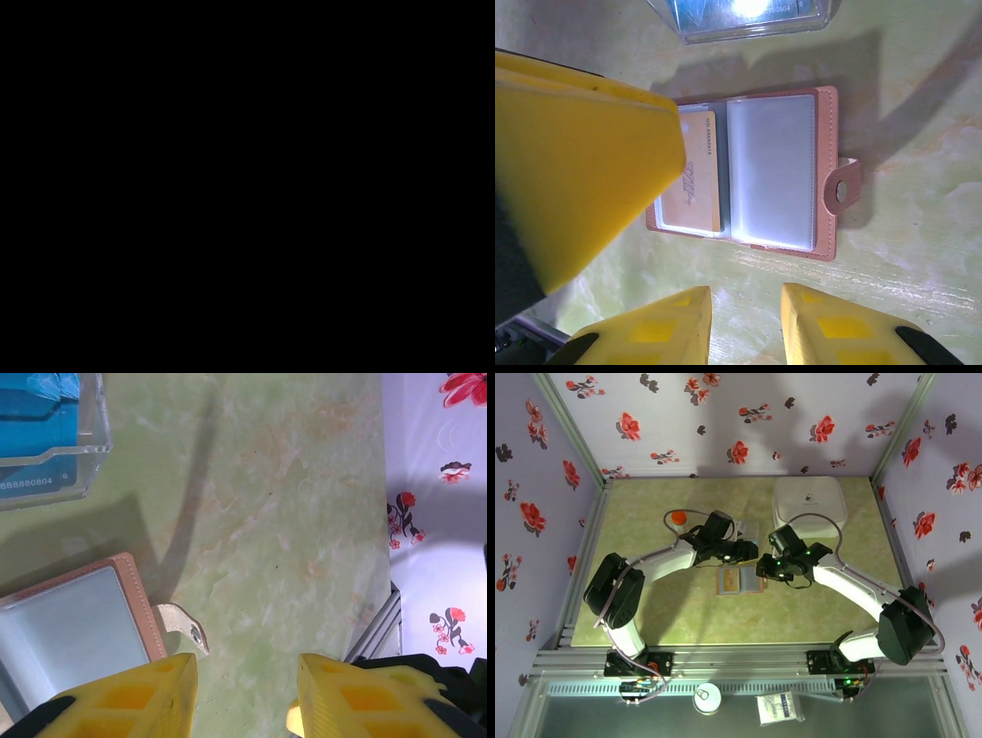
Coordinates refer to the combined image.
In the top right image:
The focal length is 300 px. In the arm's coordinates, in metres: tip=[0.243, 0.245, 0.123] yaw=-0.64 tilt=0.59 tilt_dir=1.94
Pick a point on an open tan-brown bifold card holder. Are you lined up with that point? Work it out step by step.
Open tan-brown bifold card holder: at (799, 175)
Spot straight below the gripper: (825, 223)
Error right in the image ≈ -0.015 m
Error up in the image ≈ 0.029 m
Image right, in the arm's axes = (cos(yaw), sin(yaw)) = (cos(-0.64), sin(-0.64)) = (0.802, -0.597)
Image up, in the arm's axes = (-sin(yaw), cos(yaw)) = (0.597, 0.802)
Move = error right · image right + error up · image up = -0.015 · (0.802, -0.597) + 0.029 · (0.597, 0.802) = (0.005, 0.032) m
New position = tip + move = (0.243, 0.245) + (0.005, 0.032) = (0.248, 0.277) m
Length of the move = √(0.005² + 0.032²) = 0.032 m
Lined up (within 0.02 m)? 0.032 ≥ 0.02, so no
